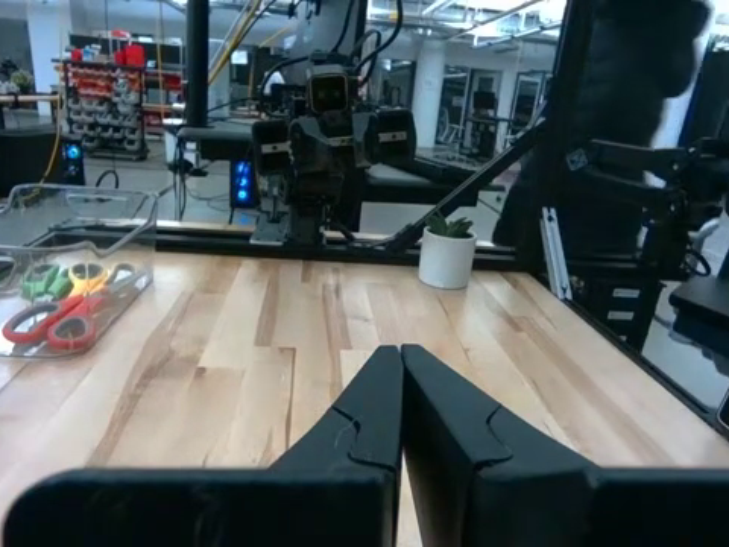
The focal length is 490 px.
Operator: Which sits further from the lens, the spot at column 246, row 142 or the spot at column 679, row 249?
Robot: spot at column 246, row 142
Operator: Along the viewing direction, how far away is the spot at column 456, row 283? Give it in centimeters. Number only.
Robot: 69.9
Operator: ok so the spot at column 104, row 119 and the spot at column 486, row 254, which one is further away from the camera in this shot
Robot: spot at column 104, row 119
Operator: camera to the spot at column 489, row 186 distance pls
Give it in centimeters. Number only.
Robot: 82.5
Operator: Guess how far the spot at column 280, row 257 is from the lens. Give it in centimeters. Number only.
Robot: 74.9
